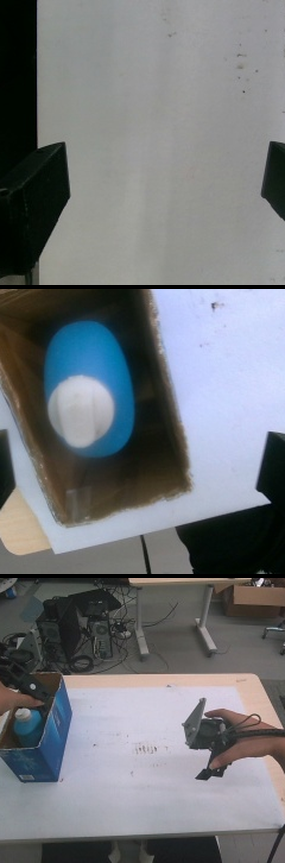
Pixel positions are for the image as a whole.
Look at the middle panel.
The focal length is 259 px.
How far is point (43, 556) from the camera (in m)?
1.18
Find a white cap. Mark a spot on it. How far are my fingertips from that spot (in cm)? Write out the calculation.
Where the fingertips would meet: pixel (131, 448), depth: about 11.4 cm
White cap: pixel (81, 410), depth: about 11.8 cm
Forward = object depth - fingertip depth = 11.8 - 11.4 = 0.4 cm
Right of the fingertips: about -2.2 cm
Down from the fingertips: about -1.7 cm
Straight-line distance = sqrt(forward^2 + right^2 + down^2) = sqrt(0.4^2 + (-2.2)^2 + (-1.7)^2) = 2.8 cm
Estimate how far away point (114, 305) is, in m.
0.28
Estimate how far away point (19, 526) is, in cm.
39.3
